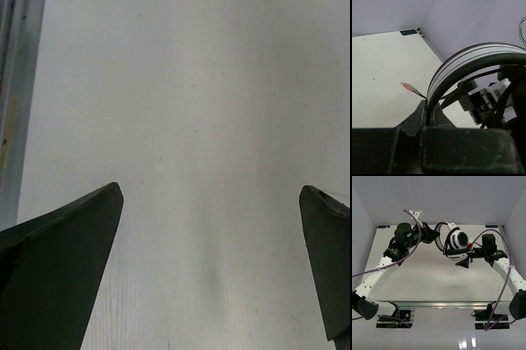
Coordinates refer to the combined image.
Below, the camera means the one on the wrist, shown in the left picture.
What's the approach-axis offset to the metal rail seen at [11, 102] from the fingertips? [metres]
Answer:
0.225
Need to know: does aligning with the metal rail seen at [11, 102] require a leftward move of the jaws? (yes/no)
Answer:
Yes.
